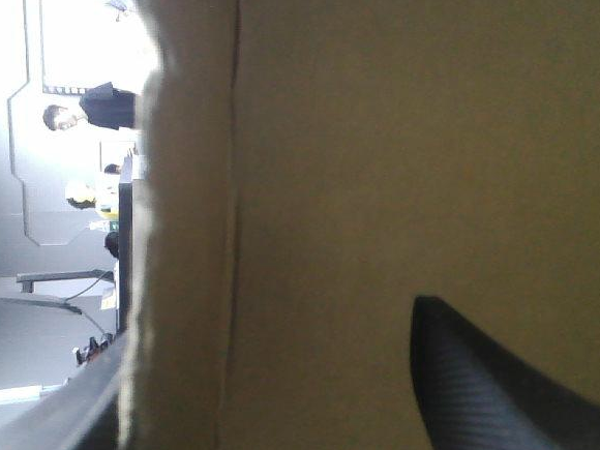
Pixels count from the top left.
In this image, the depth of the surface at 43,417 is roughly seven centimetres.
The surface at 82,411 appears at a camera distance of eight centimetres.
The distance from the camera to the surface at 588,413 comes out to seven centimetres.
